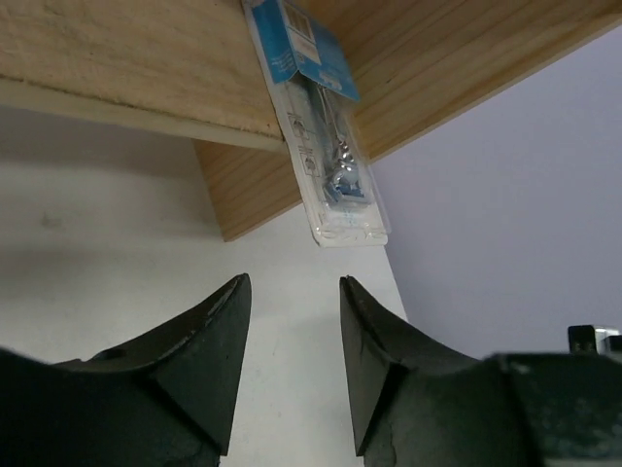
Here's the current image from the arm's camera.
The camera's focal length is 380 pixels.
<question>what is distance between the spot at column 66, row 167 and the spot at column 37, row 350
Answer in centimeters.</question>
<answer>16.7</answer>
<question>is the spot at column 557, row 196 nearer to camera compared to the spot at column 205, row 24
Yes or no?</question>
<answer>no</answer>
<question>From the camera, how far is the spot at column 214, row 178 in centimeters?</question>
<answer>47.6</answer>
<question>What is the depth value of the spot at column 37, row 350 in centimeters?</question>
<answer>28.5</answer>
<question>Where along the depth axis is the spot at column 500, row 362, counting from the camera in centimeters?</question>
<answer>3.3</answer>
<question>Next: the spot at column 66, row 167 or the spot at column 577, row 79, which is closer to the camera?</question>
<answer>spot at column 66, row 167</answer>
